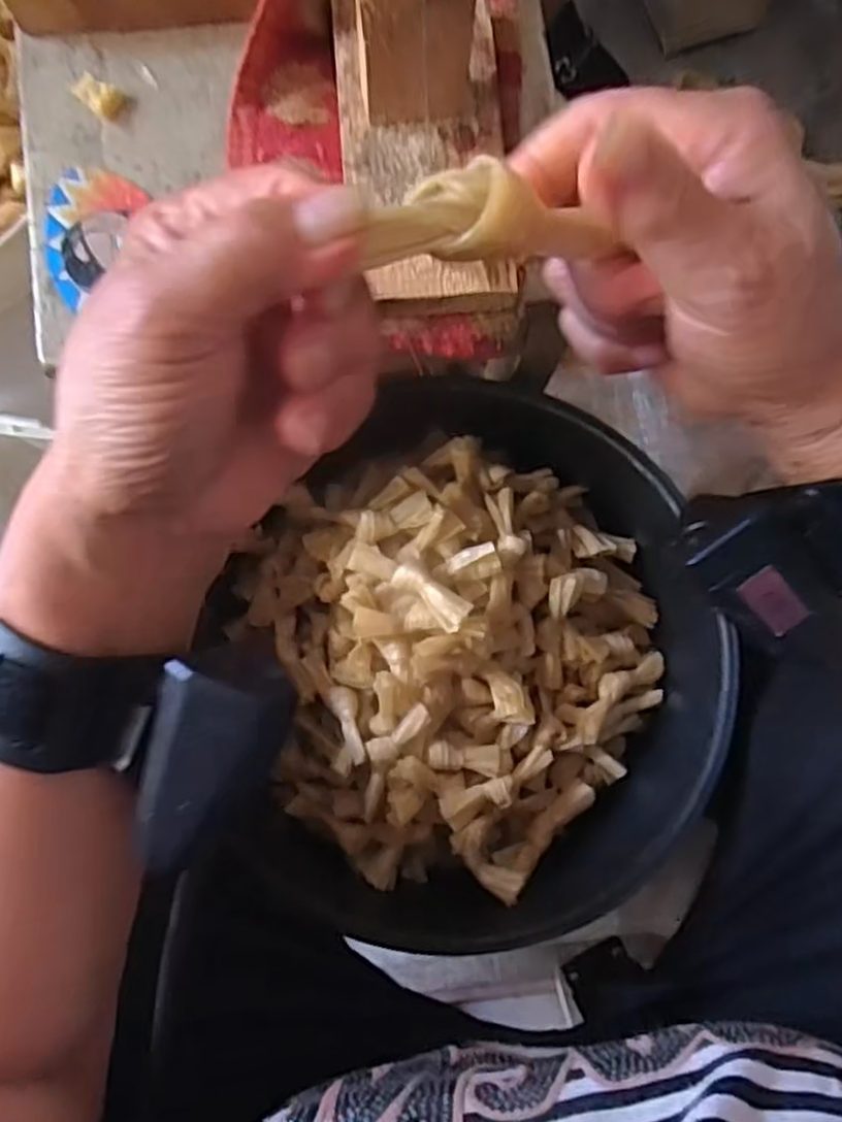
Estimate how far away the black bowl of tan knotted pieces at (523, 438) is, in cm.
46.4
